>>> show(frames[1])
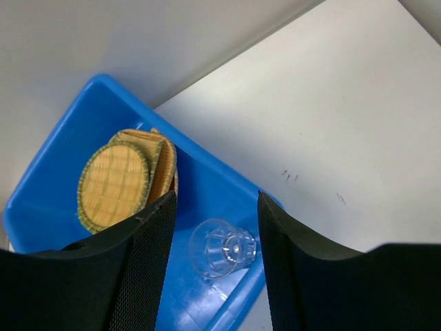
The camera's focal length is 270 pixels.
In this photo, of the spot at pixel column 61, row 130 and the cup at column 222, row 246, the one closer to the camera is the cup at column 222, row 246.
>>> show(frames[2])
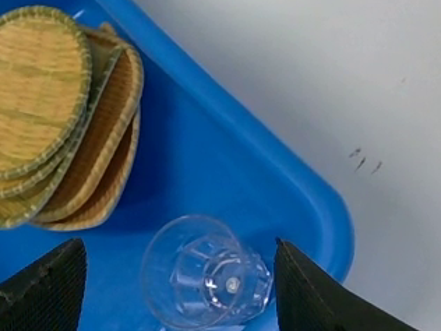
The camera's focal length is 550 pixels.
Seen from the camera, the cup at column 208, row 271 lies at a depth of 17.2 inches.
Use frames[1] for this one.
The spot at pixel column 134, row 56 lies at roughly 21.0 inches from the camera.
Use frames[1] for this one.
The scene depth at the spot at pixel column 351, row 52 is 18.6 inches.
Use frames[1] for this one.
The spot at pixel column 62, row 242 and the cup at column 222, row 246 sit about 14.7 inches from each other.
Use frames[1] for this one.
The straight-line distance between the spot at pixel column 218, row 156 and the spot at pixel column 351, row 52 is 11.9 inches.
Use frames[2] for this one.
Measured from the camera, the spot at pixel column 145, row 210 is 20.8 inches away.
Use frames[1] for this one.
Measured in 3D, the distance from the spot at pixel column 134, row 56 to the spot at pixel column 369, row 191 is 19.2 inches.
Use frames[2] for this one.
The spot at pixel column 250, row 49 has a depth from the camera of 21.3 inches.
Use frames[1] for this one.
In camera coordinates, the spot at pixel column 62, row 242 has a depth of 22.5 inches.
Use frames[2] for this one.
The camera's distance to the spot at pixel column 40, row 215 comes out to 19.9 inches.
